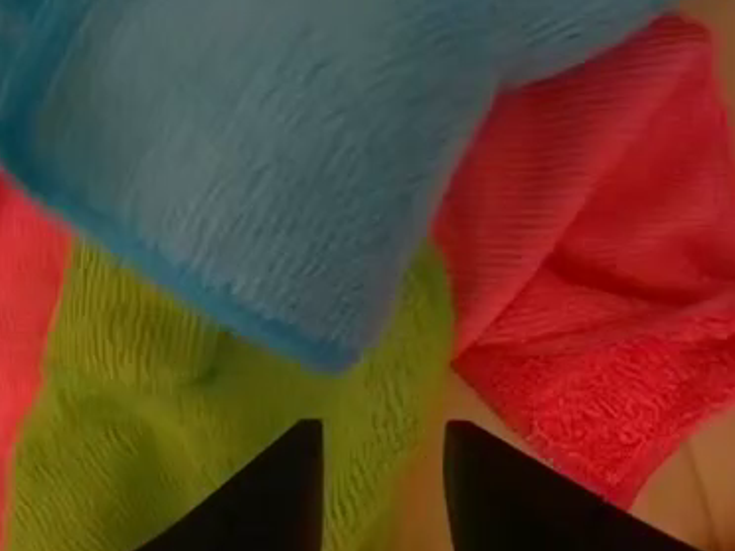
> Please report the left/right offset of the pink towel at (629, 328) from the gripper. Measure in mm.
right: 58 mm
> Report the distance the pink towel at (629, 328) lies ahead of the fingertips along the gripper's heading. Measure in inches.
1.7 in
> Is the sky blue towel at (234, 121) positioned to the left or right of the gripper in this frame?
left
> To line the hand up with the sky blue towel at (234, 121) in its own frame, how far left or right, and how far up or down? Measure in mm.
left: 26 mm and up: 54 mm
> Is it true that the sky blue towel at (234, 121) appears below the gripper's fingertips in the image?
no
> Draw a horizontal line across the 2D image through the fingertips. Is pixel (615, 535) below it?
yes
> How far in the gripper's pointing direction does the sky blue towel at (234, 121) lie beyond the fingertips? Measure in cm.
0.9 cm
